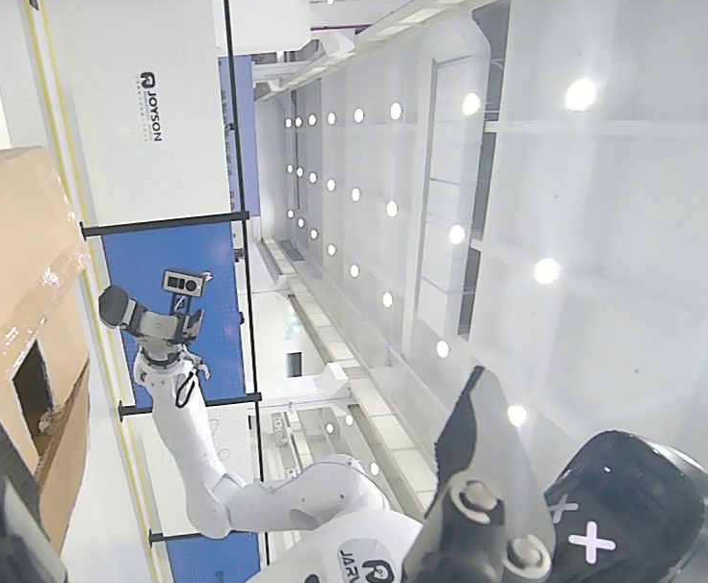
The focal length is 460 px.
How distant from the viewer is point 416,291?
21.556ft

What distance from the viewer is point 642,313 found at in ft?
14.40

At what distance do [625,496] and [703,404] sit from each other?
445.5 centimetres

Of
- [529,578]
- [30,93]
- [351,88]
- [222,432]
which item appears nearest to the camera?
[529,578]

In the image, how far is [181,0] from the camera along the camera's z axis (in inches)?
102.00

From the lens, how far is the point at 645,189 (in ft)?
14.19

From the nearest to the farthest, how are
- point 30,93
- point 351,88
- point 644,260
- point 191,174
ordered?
point 30,93 → point 191,174 → point 644,260 → point 351,88

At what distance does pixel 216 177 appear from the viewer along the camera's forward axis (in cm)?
299.6

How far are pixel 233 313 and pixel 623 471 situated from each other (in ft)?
10.14

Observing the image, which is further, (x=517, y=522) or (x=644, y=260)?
(x=644, y=260)

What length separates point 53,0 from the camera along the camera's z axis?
239.2 cm

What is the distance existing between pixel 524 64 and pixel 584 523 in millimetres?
5277

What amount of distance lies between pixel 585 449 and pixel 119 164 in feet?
9.71

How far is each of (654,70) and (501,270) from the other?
210.5 cm

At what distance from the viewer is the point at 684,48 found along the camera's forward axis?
397.6 centimetres

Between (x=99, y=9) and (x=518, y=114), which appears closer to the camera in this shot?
(x=99, y=9)

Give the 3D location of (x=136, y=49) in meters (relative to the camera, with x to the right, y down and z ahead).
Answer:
(-1.236, -1.422, 2.593)

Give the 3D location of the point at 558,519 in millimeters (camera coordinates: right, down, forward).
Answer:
(225, 252, 540)

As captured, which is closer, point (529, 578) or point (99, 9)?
point (529, 578)

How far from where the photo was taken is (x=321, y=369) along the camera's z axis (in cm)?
731.5

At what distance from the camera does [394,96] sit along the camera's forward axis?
654.3 cm

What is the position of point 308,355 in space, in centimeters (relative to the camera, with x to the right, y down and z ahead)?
(-68.5, 99.3, 725.6)

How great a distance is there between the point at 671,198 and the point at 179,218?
3.74 metres
